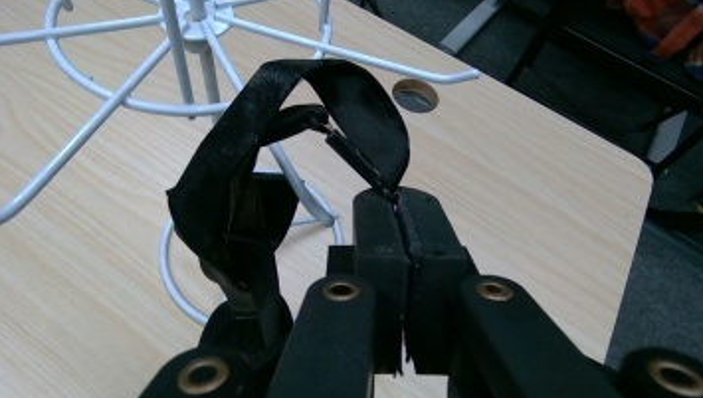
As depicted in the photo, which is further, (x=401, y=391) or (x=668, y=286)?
(x=668, y=286)

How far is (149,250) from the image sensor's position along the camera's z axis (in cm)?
32.0

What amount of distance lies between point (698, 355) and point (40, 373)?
1.309 meters

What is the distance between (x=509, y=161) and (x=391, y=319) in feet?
1.217

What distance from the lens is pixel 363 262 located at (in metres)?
0.079

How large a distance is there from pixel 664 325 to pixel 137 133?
123.6 centimetres

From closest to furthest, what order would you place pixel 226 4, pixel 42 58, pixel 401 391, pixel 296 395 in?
1. pixel 296 395
2. pixel 226 4
3. pixel 401 391
4. pixel 42 58

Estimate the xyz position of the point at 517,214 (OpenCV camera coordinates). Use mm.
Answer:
(149, 14, 385)

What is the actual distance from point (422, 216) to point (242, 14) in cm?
45.3

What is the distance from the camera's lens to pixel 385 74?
456 millimetres

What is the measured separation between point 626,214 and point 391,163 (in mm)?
386

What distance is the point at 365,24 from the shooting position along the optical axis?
49.4 centimetres

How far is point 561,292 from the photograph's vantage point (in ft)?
1.151

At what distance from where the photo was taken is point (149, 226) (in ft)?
1.081

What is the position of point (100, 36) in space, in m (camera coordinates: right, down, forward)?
(-0.250, -0.162, 0.425)

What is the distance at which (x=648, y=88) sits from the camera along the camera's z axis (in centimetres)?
94.7

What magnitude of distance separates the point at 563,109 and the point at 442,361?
5.039 feet

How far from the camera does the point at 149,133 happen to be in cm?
37.4

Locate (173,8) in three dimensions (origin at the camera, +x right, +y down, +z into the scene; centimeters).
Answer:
(-4.5, -4.8, 10.8)

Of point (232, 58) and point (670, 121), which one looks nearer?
point (232, 58)

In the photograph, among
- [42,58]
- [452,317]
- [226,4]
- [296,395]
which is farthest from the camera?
[42,58]

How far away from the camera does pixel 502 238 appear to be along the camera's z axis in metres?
0.370

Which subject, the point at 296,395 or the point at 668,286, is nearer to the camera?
the point at 296,395
